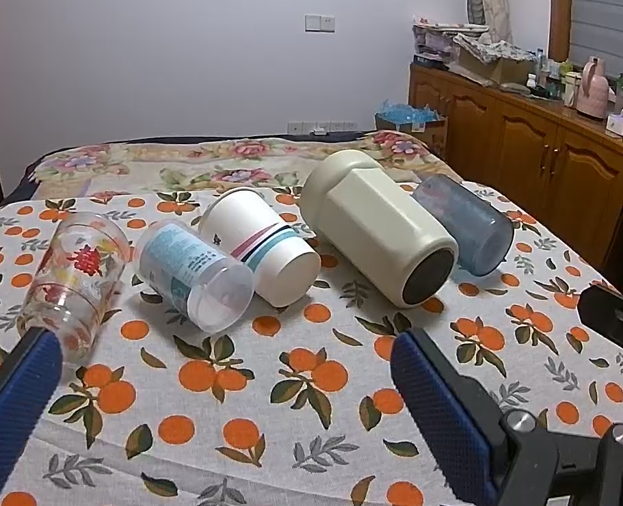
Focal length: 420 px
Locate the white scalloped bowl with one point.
I can't tell, because I don't see any white scalloped bowl.
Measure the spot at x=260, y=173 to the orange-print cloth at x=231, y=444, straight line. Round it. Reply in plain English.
It's about 4 feet.
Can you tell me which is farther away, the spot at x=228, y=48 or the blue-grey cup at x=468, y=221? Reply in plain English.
the spot at x=228, y=48
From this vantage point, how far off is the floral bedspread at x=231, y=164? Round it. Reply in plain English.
4 feet.
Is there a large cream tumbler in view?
yep
